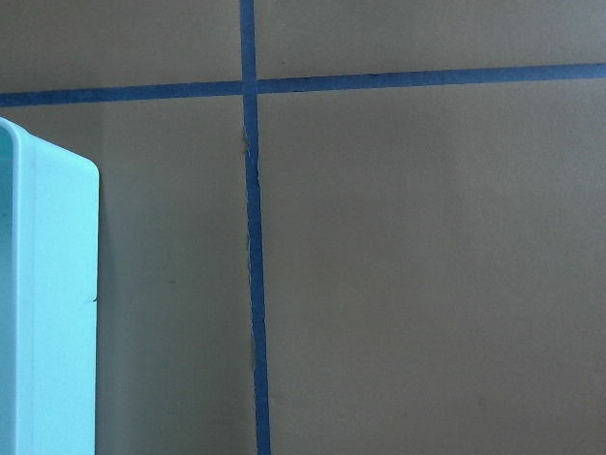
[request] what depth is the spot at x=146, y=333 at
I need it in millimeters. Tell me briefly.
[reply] The depth is 331 millimeters.
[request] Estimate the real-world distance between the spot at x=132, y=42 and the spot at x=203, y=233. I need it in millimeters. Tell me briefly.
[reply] Somewhere around 150 millimeters.
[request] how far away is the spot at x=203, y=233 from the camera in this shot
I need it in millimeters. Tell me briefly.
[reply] Depth: 329 millimeters.
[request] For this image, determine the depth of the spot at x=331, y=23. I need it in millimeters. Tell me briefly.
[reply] I'd say 324 millimeters.
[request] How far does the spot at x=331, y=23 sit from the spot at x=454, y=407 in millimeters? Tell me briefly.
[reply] Best guess: 292 millimeters.
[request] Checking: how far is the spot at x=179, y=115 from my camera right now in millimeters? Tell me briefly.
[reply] 328 millimeters, roughly.
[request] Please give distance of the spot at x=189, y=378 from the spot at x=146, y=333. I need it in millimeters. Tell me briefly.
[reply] That's roughly 46 millimeters.
